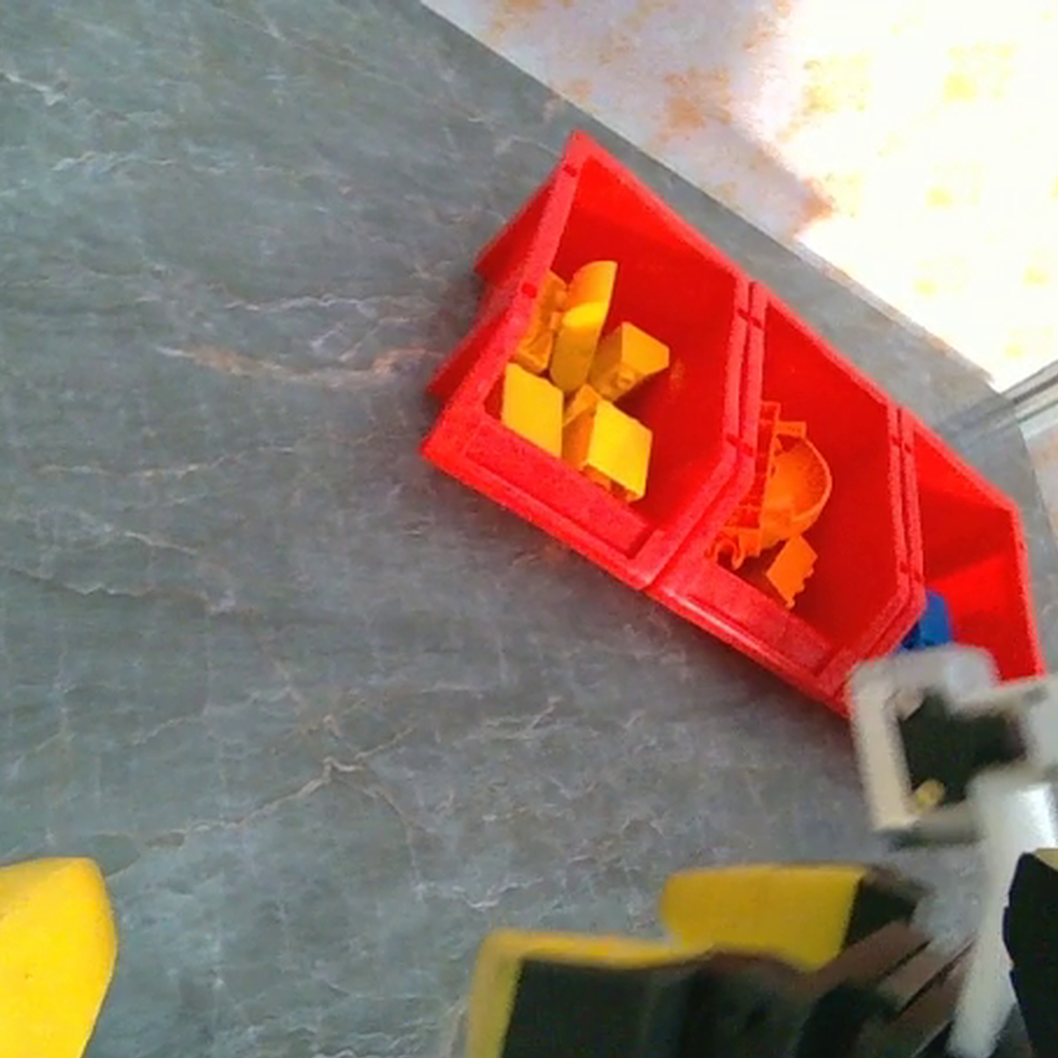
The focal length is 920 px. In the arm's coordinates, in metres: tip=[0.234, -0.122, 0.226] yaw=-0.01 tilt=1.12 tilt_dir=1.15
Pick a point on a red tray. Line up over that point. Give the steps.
Red tray: pixel (565, 509)
Spot straight below the gripper: (53, 1011)
Offset right in the picture ≈ 0.144 m
Offset up in the picture ≈ 0.194 m
Picture right, in the arm's axes = (cos(yaw), sin(yaw)) = (cos(-0.01), sin(-0.01)) = (1.000, -0.010)
Picture up, in the arm's axes = (-sin(yaw), cos(yaw)) = (0.010, 1.000)
Move = offset right · picture right + offset up · picture up = 0.144 · (1.000, -0.010) + 0.194 · (0.010, 1.000) = (0.146, 0.193) m
Goal = tip + move = (0.234, -0.122) + (0.146, 0.193) = (0.380, 0.071) m
Distance to move = √(0.146² + 0.193²) = 0.242 m
Lined up to begin with (within 0.02 m)? 0.242 ≥ 0.02, so no
